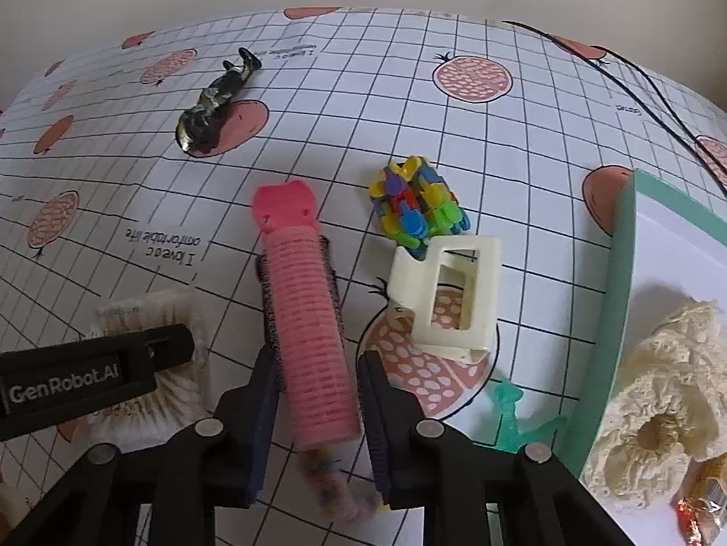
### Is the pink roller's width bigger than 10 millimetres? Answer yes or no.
yes

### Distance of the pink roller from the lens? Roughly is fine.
The pink roller sits about 112 millimetres away.

